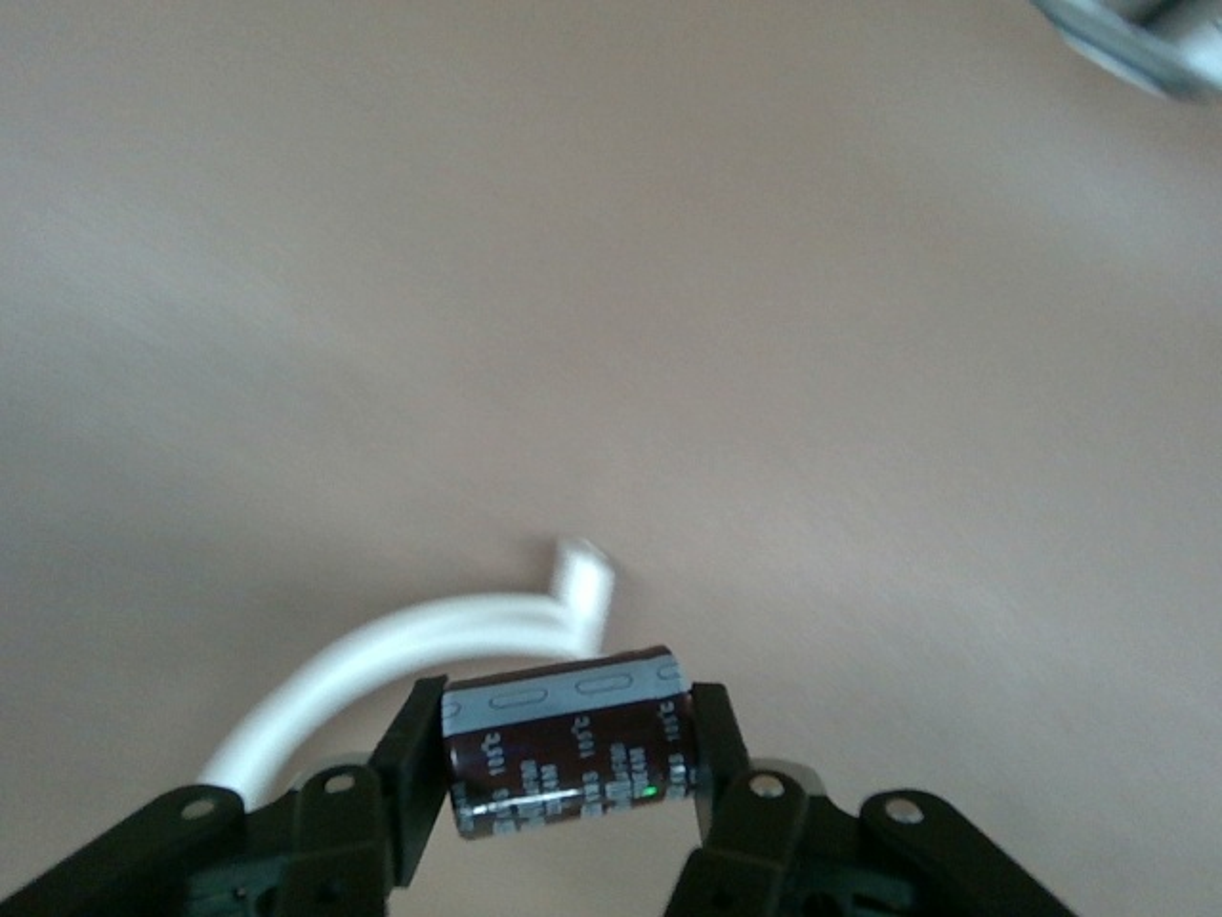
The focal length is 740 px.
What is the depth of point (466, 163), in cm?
21.6
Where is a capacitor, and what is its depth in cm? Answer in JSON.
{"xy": [566, 742], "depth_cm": 13.9}
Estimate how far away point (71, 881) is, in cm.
9.2
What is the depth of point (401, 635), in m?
0.186
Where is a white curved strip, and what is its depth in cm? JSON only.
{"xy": [382, 661], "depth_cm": 18.4}
